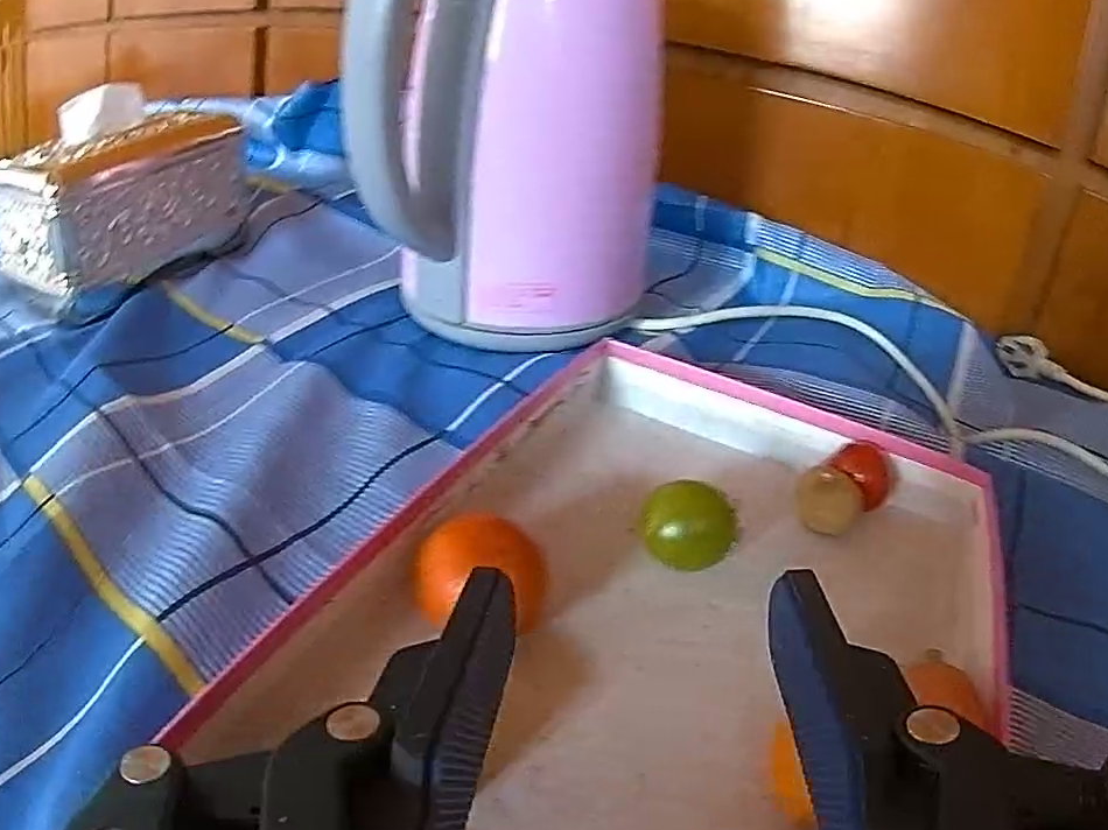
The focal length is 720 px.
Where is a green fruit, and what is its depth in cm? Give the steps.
Location: (689, 525)
Opposite edges: (639, 520), (738, 531)
Apparent size = sqrt((738 - 639)^2 + (531 - 520)^2) = 100 px
Actual size: about 3.3 cm
Depth = focal length * actual size / apparent size = 720 * 3.3 / 100 = 23.8 cm
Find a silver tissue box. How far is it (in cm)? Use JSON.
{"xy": [116, 210], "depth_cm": 33.4}
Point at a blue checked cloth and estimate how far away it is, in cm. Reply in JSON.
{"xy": [63, 402], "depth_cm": 25.8}
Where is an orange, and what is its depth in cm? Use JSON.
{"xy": [453, 549], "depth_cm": 18.8}
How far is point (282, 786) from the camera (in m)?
0.061
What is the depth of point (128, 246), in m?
0.353
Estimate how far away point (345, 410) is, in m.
0.297
